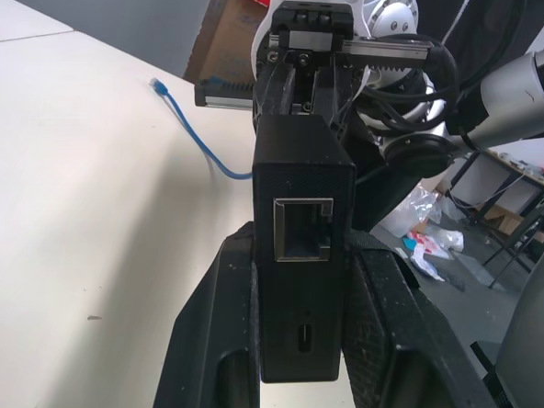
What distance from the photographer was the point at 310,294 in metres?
0.078

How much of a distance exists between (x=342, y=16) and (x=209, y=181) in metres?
0.214

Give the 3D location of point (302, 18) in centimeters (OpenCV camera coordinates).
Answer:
(1.4, -8.2, 16.2)

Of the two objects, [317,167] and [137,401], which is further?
[137,401]

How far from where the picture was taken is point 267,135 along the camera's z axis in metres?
0.092

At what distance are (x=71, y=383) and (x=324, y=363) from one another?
0.121 meters

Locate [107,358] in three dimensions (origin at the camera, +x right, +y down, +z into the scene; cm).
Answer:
(-7.5, 7.1, 16.4)

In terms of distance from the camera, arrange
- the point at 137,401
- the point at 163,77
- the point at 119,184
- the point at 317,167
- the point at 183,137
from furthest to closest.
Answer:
1. the point at 163,77
2. the point at 183,137
3. the point at 119,184
4. the point at 137,401
5. the point at 317,167

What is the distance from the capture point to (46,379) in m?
0.145

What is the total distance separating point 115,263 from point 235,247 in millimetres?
157

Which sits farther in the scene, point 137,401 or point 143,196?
point 143,196

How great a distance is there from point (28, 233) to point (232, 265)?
0.590 feet

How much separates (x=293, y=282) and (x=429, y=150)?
289 millimetres

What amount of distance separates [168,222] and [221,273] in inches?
8.07

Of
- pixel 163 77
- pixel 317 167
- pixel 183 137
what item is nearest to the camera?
pixel 317 167

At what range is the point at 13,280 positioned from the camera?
0.174 m

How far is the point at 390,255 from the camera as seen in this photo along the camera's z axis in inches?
3.08

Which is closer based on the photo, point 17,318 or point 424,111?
point 17,318

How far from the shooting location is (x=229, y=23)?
917 mm

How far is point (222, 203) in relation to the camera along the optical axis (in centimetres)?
32.4

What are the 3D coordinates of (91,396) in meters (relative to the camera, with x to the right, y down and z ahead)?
(-0.075, 0.080, 0.148)

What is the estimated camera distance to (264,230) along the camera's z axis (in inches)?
2.95

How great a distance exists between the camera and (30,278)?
17.8cm
